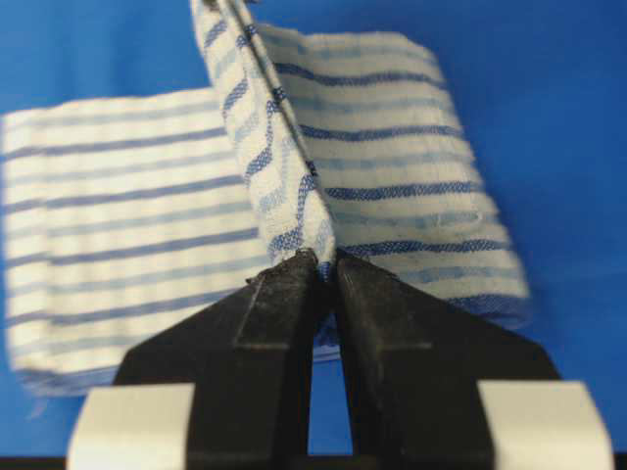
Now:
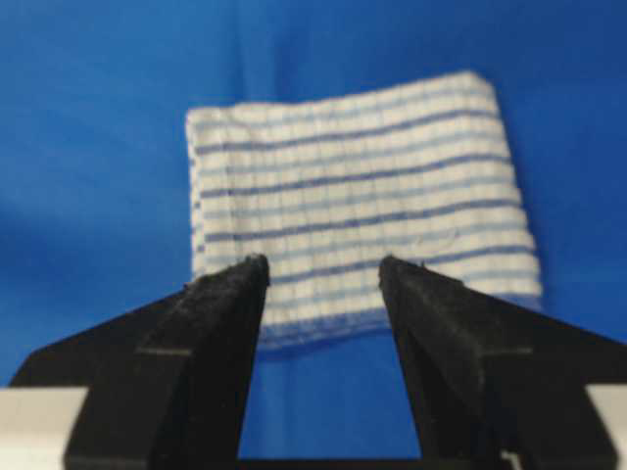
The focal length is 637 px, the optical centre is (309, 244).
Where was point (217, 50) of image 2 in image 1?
[41, 41]
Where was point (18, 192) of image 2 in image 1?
out of view
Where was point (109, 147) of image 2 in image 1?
out of view
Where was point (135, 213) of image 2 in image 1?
out of view
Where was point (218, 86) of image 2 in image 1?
[43, 85]
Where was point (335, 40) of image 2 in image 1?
[182, 17]
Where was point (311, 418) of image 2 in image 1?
out of view
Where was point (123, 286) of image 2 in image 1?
out of view
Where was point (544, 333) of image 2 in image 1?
on the gripper
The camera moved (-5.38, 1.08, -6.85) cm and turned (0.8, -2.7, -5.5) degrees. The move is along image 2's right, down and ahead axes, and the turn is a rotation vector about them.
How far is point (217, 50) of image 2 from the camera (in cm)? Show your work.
Same point in image 1: (41, 41)
Lens distortion: small
With the camera's turn undone = (41, 41) rotated by (-0.8, 2.7, 5.5) degrees = (96, 31)
Shift in x = 96 - 217 = -121 px
Pixels from centre = 96 - 309 = -213 px
Depth = (focal length × move right - pixels from centre × move ahead) / shift = (637 × (-5.38) - (-213) × (-6.85)) / (-121) = (-3427.06 - 1459.05) / (-121) = -4886.11 / (-121) = 40.4 cm
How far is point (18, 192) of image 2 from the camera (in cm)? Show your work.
Same point in image 1: out of view, so can't triangulate
Depth ≈ 38.5 cm
